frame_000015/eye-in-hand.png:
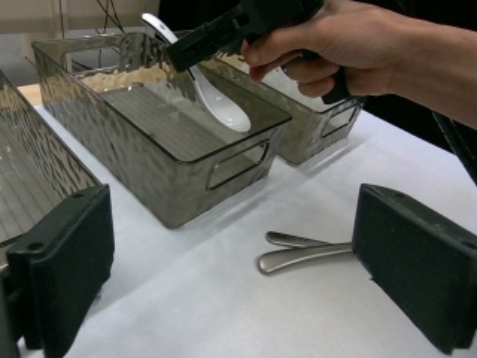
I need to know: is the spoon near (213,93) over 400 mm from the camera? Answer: No
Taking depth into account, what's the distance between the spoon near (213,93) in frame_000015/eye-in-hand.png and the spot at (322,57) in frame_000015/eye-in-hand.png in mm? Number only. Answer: 94
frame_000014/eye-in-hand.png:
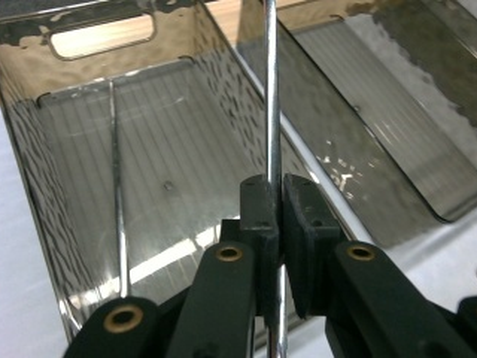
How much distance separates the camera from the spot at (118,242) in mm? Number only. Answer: 242
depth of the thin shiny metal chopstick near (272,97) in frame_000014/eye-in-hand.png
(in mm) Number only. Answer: 94
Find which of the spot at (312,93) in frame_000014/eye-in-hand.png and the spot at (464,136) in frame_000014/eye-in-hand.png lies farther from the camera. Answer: spot at (464,136) in frame_000014/eye-in-hand.png
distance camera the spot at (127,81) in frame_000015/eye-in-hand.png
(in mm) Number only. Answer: 459
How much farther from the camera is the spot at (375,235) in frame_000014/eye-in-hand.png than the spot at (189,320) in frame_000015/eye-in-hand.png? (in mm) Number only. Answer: 36
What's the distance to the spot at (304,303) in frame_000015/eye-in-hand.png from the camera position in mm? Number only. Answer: 261
